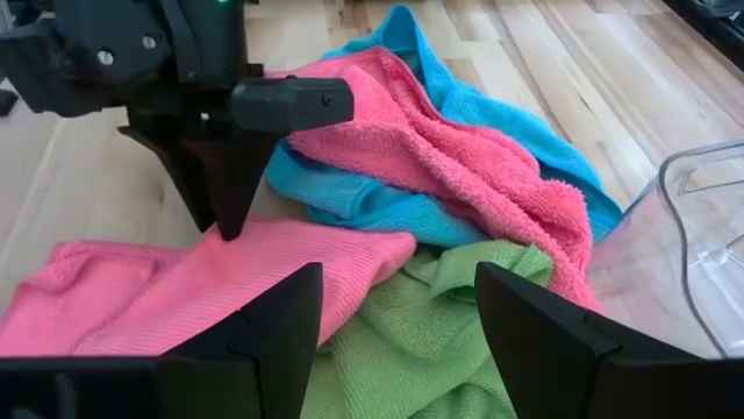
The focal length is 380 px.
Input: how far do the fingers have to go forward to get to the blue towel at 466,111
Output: Around 212 mm to go.
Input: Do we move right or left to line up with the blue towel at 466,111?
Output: Confirmed: right.
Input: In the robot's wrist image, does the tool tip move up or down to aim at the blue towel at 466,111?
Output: The gripper should go up.
